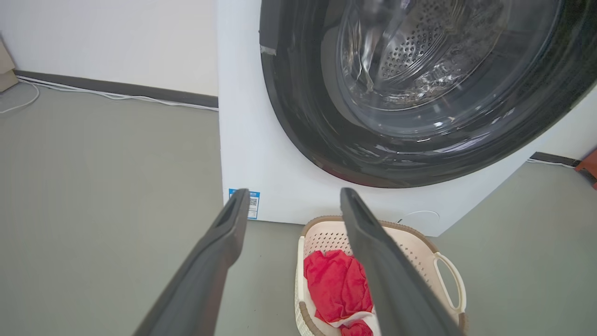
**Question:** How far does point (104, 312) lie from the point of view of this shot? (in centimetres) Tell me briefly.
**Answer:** Depth: 46.0 cm.

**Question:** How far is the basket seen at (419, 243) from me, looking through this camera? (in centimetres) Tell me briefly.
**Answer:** Approximately 52.7 cm.

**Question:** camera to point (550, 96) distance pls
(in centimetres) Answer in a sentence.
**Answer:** It's roughly 34.6 cm from the lens.

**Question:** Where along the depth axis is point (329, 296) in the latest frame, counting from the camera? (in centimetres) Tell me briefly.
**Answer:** Approximately 51.7 cm.

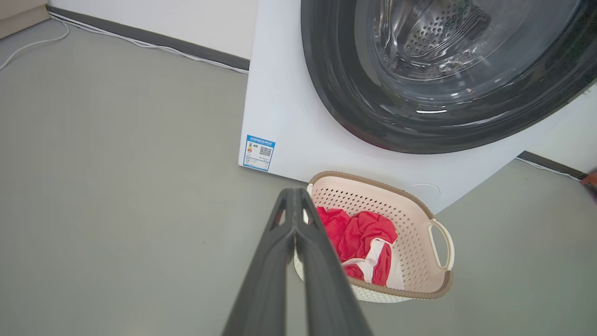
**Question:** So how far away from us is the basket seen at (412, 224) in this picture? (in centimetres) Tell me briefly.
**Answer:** 57.7 cm or so.

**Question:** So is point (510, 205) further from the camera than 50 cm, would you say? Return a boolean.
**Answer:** true

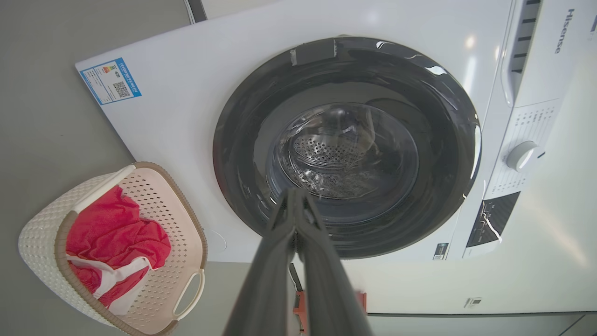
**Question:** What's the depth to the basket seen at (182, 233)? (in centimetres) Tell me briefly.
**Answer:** About 58.4 cm.

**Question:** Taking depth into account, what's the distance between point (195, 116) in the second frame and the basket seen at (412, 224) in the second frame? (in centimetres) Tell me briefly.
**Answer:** Somewhere around 77.9 cm.

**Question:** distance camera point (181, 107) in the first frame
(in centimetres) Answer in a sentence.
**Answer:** The depth is 112.4 cm.

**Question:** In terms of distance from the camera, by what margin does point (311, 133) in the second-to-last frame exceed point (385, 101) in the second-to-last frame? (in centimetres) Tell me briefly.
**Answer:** Looks like 10.6 cm.

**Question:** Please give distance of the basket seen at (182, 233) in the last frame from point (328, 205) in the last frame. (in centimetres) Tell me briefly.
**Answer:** Just about 37.7 cm.

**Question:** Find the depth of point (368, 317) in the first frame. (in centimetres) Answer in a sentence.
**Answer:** It's 42.3 cm away.

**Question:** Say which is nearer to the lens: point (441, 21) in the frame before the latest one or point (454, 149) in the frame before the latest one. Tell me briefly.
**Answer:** Closer: point (441, 21) in the frame before the latest one

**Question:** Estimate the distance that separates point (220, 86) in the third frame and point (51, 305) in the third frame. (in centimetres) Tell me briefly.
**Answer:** Around 50.5 cm.

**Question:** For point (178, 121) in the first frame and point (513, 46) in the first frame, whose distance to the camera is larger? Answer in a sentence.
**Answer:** That would be point (178, 121) in the first frame.

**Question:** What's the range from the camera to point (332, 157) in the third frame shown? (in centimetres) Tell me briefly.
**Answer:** Estimated at 51.8 cm.

